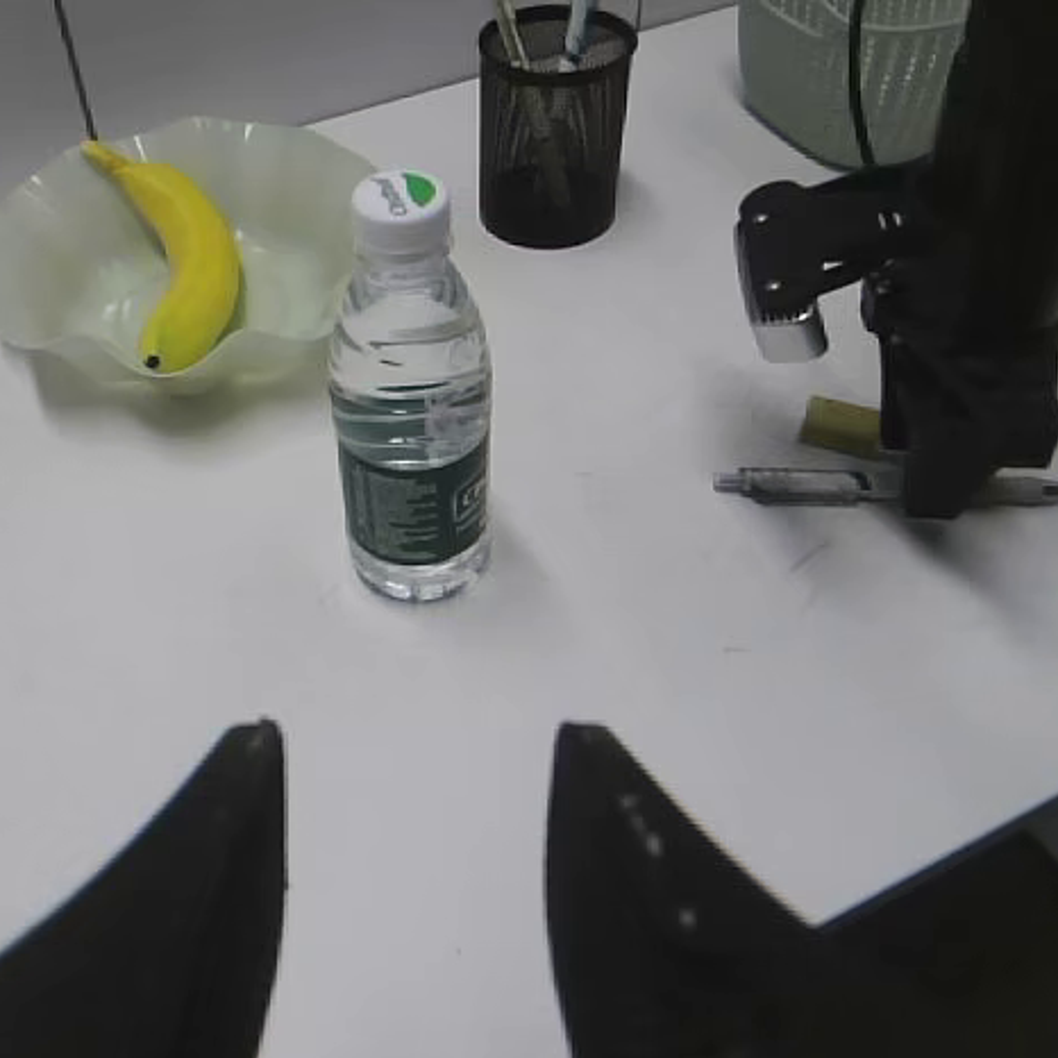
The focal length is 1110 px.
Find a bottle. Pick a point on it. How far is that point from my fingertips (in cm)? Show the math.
Where the fingertips would meet: pixel (414, 833), depth ≈ 12.0 cm
Bottle: pixel (412, 353), depth ≈ 36.8 cm
Forward = object depth − fingertip depth = 36.8 − 12.0 = 24.8 cm
Right of the fingertips ≈ 0.5 cm
Down from the fingertips ≈ -8.5 cm
Distance = √(forward² + right² + down²) = √(24.8² + 0.5² + (-8.5)²) = 26.2 cm
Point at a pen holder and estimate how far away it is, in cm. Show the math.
Location: (552, 123)
Edges: (482, 127), (623, 127)
Apparent span = 623 − 482 = 141 px
Actual span ≈ 7.4 cm
Depth = focal length × actual span / apparent span = 1110 × 7.4 / 141 = 58.3 cm
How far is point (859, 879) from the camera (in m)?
0.365
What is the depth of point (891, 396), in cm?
43.0
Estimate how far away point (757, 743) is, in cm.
40.0
